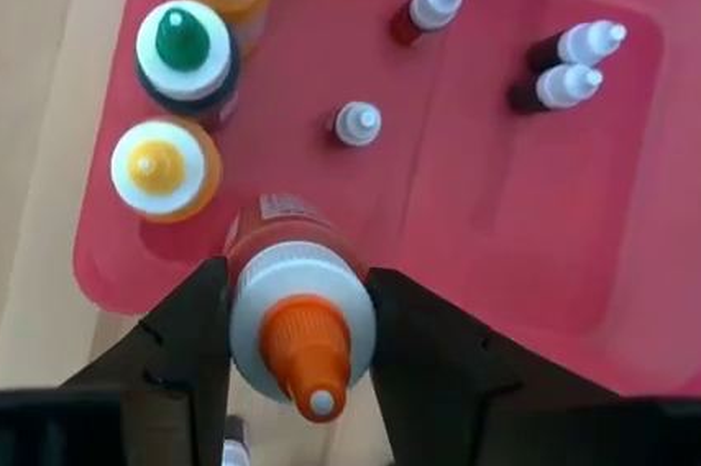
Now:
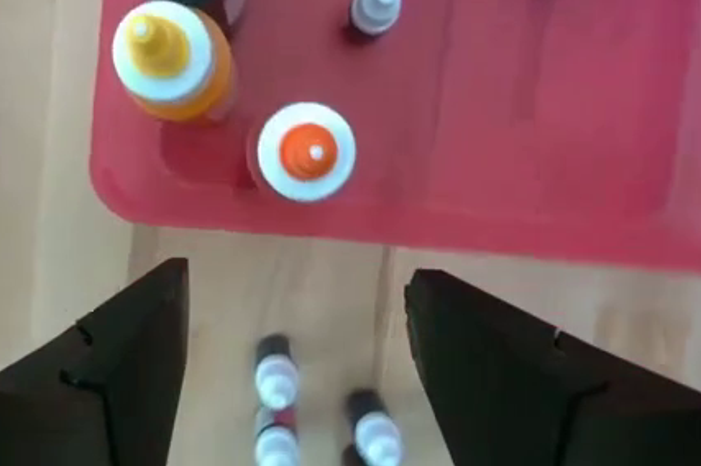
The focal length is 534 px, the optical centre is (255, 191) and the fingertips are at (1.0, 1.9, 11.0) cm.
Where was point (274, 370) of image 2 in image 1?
[229, 456]
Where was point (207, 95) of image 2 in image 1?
[197, 204]
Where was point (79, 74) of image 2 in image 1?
[71, 142]
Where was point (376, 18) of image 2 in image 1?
[358, 136]
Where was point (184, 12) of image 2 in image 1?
[183, 133]
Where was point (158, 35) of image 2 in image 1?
[159, 166]
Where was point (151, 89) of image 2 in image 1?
[147, 204]
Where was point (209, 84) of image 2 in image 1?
[199, 194]
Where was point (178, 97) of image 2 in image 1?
[171, 211]
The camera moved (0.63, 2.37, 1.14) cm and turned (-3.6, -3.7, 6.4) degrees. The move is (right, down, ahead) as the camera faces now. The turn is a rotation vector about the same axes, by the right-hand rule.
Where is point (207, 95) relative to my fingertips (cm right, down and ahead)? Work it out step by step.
Match in image 1: (197, 204)
Lens distortion: small
Without the rotation = (197, 204) rotated by (3.6, 3.7, -6.4) degrees = (232, 175)
Shift in y = 175 - 95 = 80 px
Pixels from centre = 175 - 191 = -16 px
Depth = (focal length * move down - pixels from centre * move ahead) / shift = (534 * 2.37 - (-16) * 1.14) / 80 = (1265.58 - (-18.24)) / 80 = 1283.82 / 80 = 16.0 cm
Right of the camera = (x - centre x) * depth / focal length = (207 - 255) * 16.0 / 534 = -1.4 cm
Down from the camera = (y - centre y) * depth / focal length = (95 - 191) * 16.0 / 534 = -2.9 cm
Offset = (right, down, depth) - fingertips = (-1.4, -2.9, 16.0) - (1.0, 1.9, 11.0) = (-2.4, -4.8, 5.0) cm
Is that point where the fingertips would close? no
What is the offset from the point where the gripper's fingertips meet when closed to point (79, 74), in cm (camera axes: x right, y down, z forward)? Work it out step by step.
Match in image 1: (71, 142)
Lens distortion: small
Without the rotation = (71, 142) rotated by (3.6, 3.7, -6.4) degrees = (102, 128)
Shift in y = 128 - 74 = 54 px
Pixels from centre = 128 - 191 = -63 px
Depth = (focal length * move down - pixels from centre * move ahead) / shift = (534 * 2.37 - (-63) * 1.14) / 54 = (1265.58 - (-71.82)) / 54 = 1337.4 / 54 = 24.8 cm
Right of the camera = (x - centre x) * depth / focal length = (79 - 255) * 24.8 / 534 = -8.2 cm
Down from the camera = (y - centre y) * depth / focal length = (74 - 191) * 24.8 / 534 = -5.4 cm
Offset = (right, down, depth) - fingertips = (-8.2, -5.4, 24.8) - (1.0, 1.9, 11.0) = (-9.2, -7.3, 13.8) cm
Is that point where the fingertips would close? no
